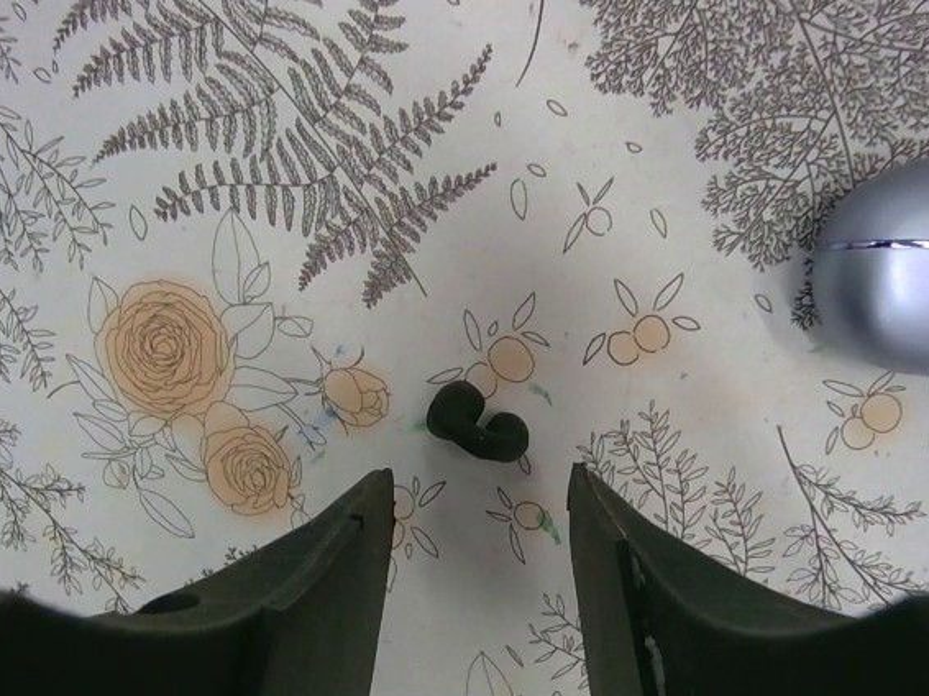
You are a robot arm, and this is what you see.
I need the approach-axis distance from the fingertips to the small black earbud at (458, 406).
2.7cm

